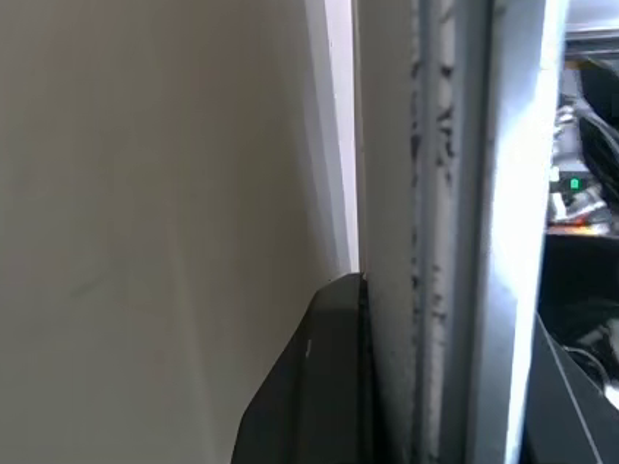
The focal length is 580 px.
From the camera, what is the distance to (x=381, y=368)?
6.4 centimetres

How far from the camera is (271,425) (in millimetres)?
64

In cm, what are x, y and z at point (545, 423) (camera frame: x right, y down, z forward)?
(2.6, 2.1, 6.3)

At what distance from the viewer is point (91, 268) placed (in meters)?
0.107

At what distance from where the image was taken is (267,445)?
0.063 m

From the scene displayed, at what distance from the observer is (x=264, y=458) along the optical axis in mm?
62

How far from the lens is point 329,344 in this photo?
0.070 metres

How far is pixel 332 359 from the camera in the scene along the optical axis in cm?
6.8

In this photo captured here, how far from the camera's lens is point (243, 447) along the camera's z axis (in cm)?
6.3

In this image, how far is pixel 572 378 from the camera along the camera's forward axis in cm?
6.9
